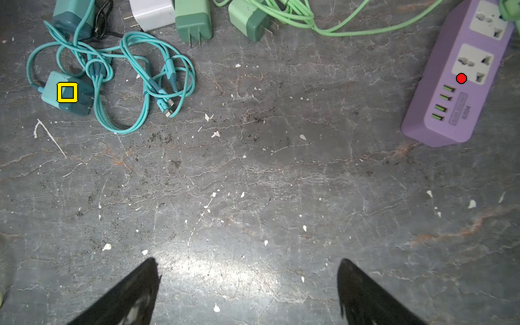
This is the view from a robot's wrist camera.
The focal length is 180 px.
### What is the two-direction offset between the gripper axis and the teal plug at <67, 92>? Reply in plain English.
The sideways and vertical offset from the gripper's axis to the teal plug at <67, 92> is 22.4 centimetres to the left and 5.8 centimetres up.

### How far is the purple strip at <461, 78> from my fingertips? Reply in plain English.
The straight-line distance between the gripper tips and the purple strip at <461, 78> is 27.7 centimetres.

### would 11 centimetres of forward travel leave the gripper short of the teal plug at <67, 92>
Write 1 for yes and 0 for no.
1

